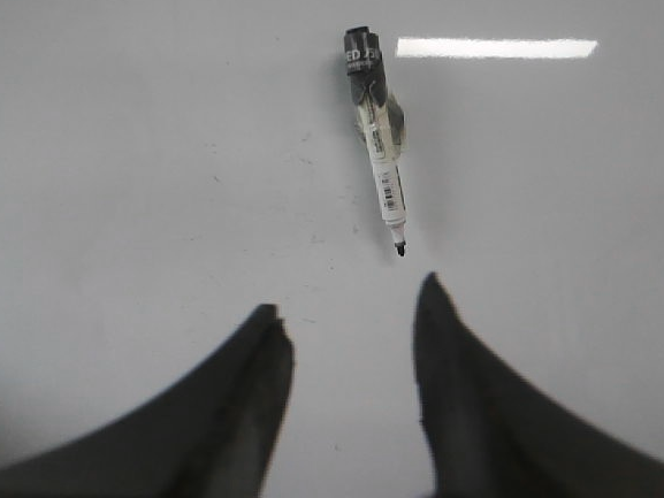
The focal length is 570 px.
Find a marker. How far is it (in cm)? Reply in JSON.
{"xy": [381, 120], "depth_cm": 31.6}
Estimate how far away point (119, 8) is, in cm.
32.4
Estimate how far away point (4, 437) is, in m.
0.40
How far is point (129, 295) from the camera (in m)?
0.37
